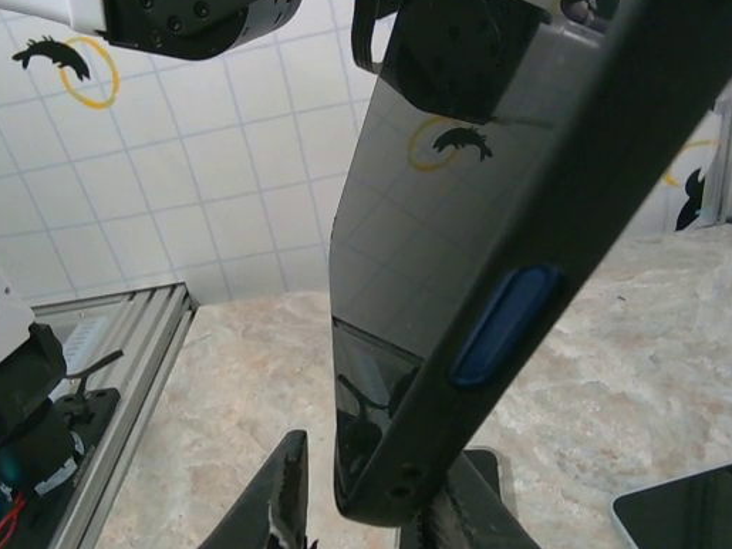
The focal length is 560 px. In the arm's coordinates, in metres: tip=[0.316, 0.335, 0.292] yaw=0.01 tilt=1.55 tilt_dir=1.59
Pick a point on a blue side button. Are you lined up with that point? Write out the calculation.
Blue side button: pixel (520, 296)
Where the gripper would land if it went straight down: below the picture
Gap right in the picture ≈ 0.023 m
Gap up in the picture ≈ -0.020 m, ignoring height (the point only appears above the landing spot because of the viewpoint)
Picture right, in the arm's axes = (cos(yaw), sin(yaw)) = (cos(0.01), sin(0.01)) = (1.000, 0.010)
Picture up, in the arm's axes = (-sin(yaw), cos(yaw)) = (-0.010, 1.000)
Move = gap right × picture right + gap up × picture up = 0.023 × (1.000, 0.010) + (-0.020) × (-0.010, 1.000) = (0.023, -0.020) m
New position = tip + move = (0.316, 0.335) + (0.023, -0.020) = (0.339, 0.315) m
Distance to move = √(0.023² + (-0.020)²) = 0.030 m
Lined up (within 0.02 m)? 0.030 ≥ 0.02, so no
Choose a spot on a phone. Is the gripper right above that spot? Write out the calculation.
Phone: pixel (715, 531)
Where the gripper would land if it went straight down: below the picture
Gap right in the picture ≈ 0.177 m
Gap up in the picture ≈ 0.159 m
Picture right, in the arm's axes = (cos(yaw), sin(yaw)) = (cos(0.01), sin(0.01)) = (1.000, 0.010)
Picture up, in the arm's axes = (-sin(yaw), cos(yaw)) = (-0.010, 1.000)
Move = gap right × picture right + gap up × picture up = 0.177 × (1.000, 0.010) + 0.159 × (-0.010, 1.000) = (0.175, 0.161) m
New position = tip + move = (0.316, 0.335) + (0.175, 0.161) = (0.491, 0.496) m
Distance to move = √(0.175² + 0.161²) = 0.238 m
Lined up (within 0.02 m)? 0.238 ≥ 0.02, so no
